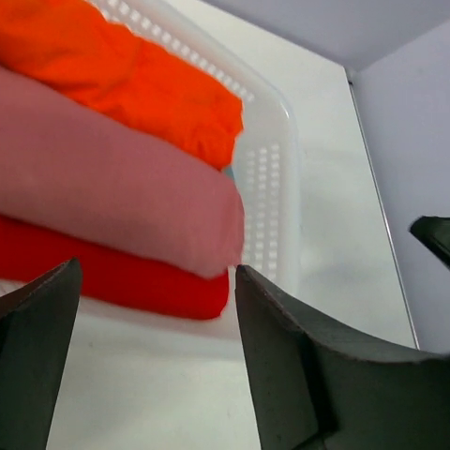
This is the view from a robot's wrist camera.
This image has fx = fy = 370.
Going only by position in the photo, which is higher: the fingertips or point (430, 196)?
point (430, 196)
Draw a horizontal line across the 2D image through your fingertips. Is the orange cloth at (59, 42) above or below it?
above
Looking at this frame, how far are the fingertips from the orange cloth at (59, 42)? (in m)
0.180
